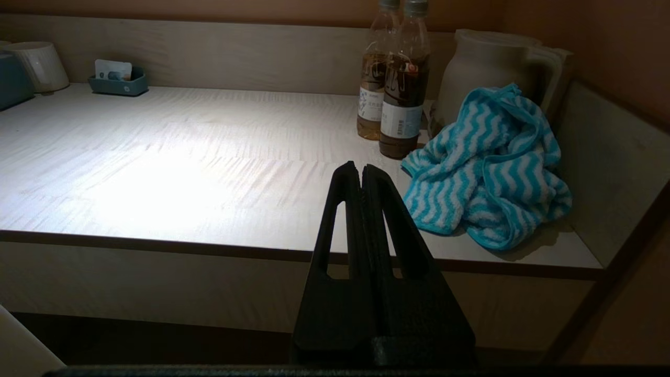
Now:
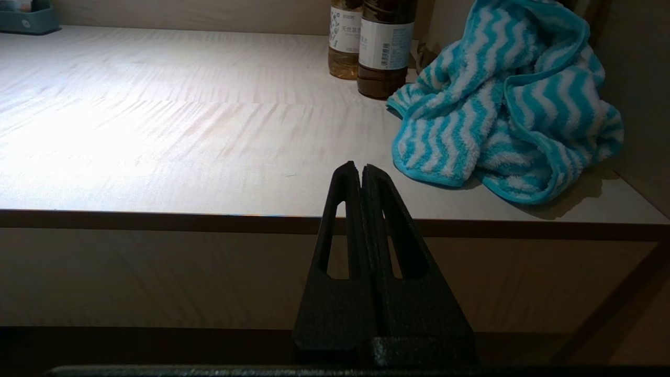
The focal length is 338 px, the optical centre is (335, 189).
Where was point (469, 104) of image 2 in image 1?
[457, 175]
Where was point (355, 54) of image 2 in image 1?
[378, 122]
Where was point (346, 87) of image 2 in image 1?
[370, 147]
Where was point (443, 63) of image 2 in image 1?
[441, 140]
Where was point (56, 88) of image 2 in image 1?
[156, 145]
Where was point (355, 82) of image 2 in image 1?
[377, 143]
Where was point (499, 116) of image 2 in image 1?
[479, 184]
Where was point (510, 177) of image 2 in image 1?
[485, 228]
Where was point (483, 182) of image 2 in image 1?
[467, 231]
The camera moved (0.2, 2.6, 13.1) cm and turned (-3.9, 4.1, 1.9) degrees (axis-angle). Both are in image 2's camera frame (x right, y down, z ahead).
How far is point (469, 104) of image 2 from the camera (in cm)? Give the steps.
Match in image 1: (457, 175)
Lens distortion: small
Without the rotation = (457, 175) rotated by (3.9, -4.1, -1.9) degrees = (430, 149)
Shift in y = 149 − 104 = 45 px
Pixels from centre = 149 − 189 = -40 px
Depth = (focal length × move down − pixels from centre × move ahead) ÷ shift = (338 × 2.6 − (-40) × 13.1) ÷ 45 = (878.8 − (-524)) ÷ 45 = 1402.8 ÷ 45 = 31.2 cm
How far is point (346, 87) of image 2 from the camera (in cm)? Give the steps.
Match in image 1: (370, 147)
Lens distortion: small
Without the rotation = (370, 147) rotated by (3.9, -4.1, -1.9) degrees = (344, 123)
Shift in y = 123 − 87 = 36 px
Pixels from centre = 123 − 189 = -66 px
Depth = (focal length × move down − pixels from centre × move ahead) ÷ shift = (338 × 2.6 − (-66) × 13.1) ÷ 36 = (878.8 − (-864.6)) ÷ 36 = 1743.4 ÷ 36 = 48.4 cm
